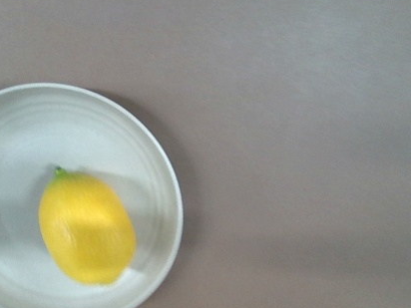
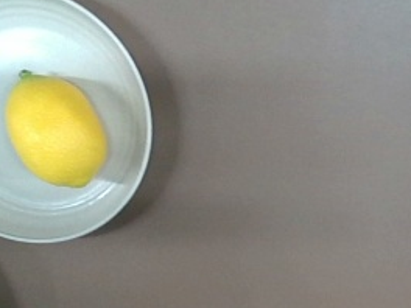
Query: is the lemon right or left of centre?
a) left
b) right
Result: a
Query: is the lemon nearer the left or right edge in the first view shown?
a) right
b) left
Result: b
